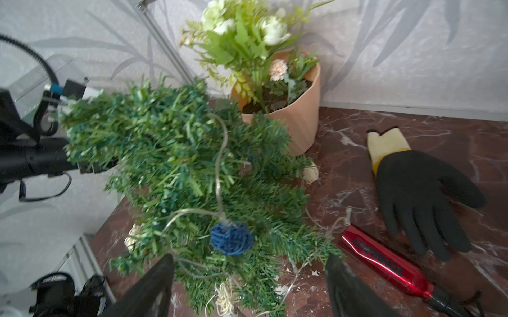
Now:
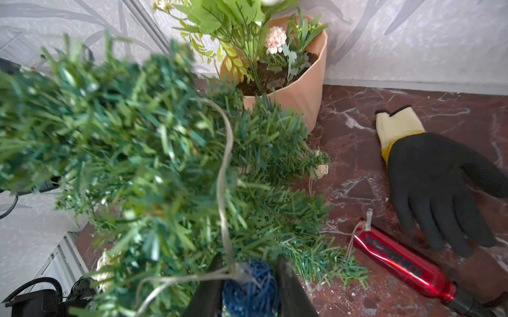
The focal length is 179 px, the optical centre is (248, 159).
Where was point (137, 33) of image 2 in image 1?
[161, 60]
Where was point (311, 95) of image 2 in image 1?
[307, 115]
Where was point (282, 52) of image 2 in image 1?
[283, 79]
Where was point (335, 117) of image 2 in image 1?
[331, 135]
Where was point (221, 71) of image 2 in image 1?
[232, 93]
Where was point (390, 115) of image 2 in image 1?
[380, 134]
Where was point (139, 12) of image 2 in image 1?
[164, 44]
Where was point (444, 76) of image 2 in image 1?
[428, 102]
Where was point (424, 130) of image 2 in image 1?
[409, 148]
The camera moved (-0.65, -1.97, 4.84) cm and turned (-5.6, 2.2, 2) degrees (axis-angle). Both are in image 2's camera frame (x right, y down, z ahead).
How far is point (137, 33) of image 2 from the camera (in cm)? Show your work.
Match in image 1: (161, 60)
Lens distortion: small, but non-square pixels can throw off triangulation
Depth by eye ≈ 64.4 cm
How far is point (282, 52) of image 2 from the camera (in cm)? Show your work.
Match in image 1: (283, 79)
Lens distortion: small, but non-square pixels can throw off triangulation
Depth by eye ≈ 33.3 cm
